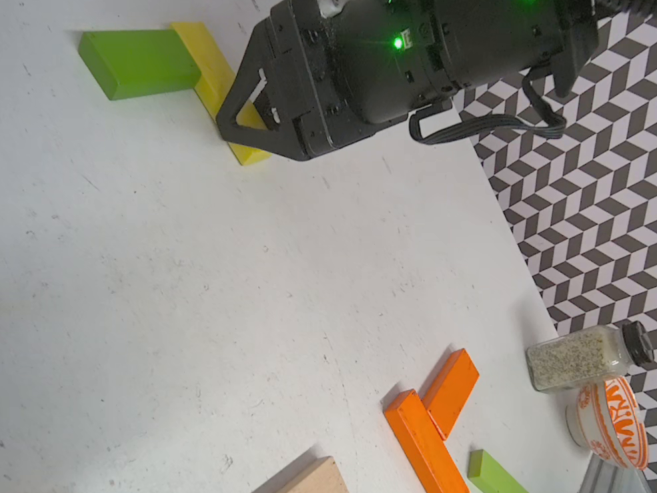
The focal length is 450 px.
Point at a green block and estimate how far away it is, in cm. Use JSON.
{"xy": [139, 63], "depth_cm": 25.5}
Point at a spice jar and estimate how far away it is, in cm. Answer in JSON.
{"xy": [593, 355], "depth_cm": 45.8}
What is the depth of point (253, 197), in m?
0.303
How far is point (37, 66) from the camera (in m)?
0.230
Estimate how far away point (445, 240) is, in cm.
47.5
